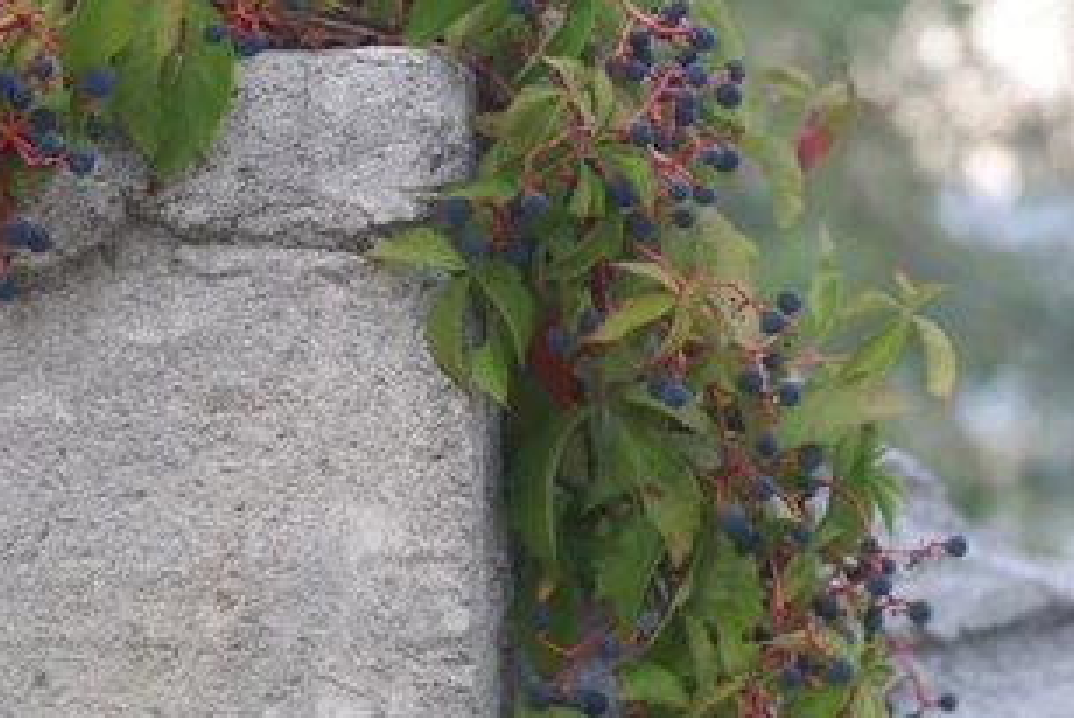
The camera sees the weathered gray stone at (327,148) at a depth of 99 centimetres.
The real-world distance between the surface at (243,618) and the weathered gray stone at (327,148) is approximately 13 centimetres.
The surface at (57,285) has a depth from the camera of 99 centimetres.
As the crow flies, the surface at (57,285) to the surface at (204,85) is 7 centimetres.
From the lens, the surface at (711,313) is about 101 centimetres away.
